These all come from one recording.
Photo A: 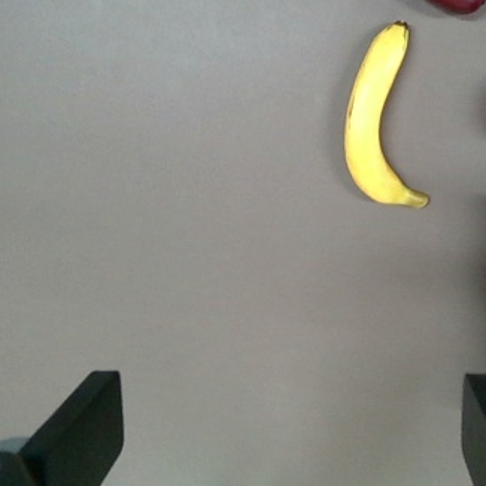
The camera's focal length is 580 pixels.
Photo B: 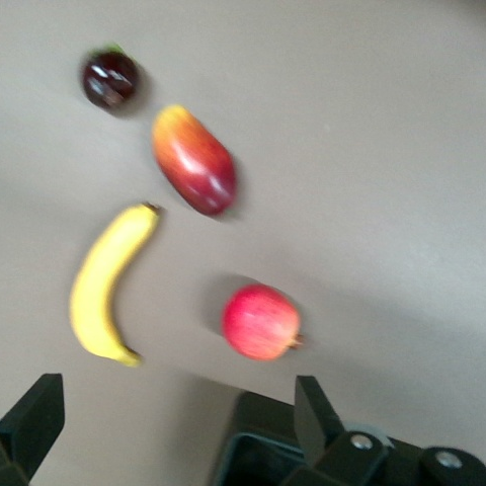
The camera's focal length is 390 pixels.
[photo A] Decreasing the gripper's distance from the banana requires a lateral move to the right.
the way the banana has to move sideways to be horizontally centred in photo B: right.
